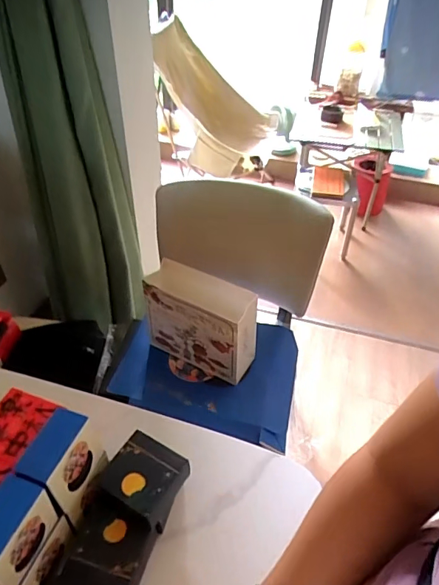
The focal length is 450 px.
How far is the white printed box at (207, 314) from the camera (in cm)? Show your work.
Endpoints: (144, 296), (256, 340)
True size ~ 30.1 cm
Size in the image = sqrt((256 - 144)**2 + (340 - 296)**2) = 120 px
Depth = focal length * true size / size in the image = 450 * 30.1 / 120 = 112.9 cm
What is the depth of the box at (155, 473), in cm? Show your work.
Endpoints: (108, 463), (173, 502)
True size ~ 10.1 cm
Size in the image = sqrt((173 - 108)**2 + (502 - 463)**2) = 76 px
Depth = focal length * true size / size in the image = 450 * 10.1 / 76 = 59.8 cm
